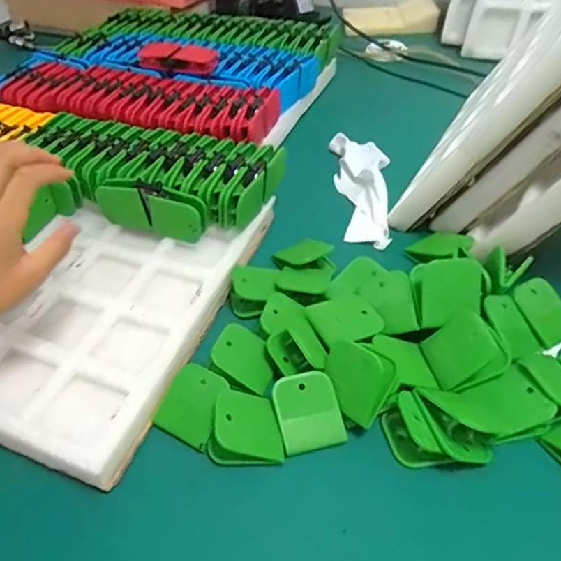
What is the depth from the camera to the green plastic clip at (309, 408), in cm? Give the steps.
Edges: (298, 374), (318, 449)
Physical span across the line of sight ≈ 6.0 cm
Span in pixels = √((318 − 298)² + (449 − 374)²) = 78 px
Focal length ≈ 500 px
Depth = focal length × physical span ÷ span in pixels = 500 × 6.0 ÷ 78 = 38.5 cm
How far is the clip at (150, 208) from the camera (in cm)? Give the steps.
Edges: (94, 195), (206, 222)
Physical span across the line of sight ≈ 11.9 cm
Span in pixels = √((206 − 94)² + (222 − 195)²) = 115 px
Depth = focal length × physical span ÷ span in pixels = 500 × 11.9 ÷ 115 = 51.7 cm
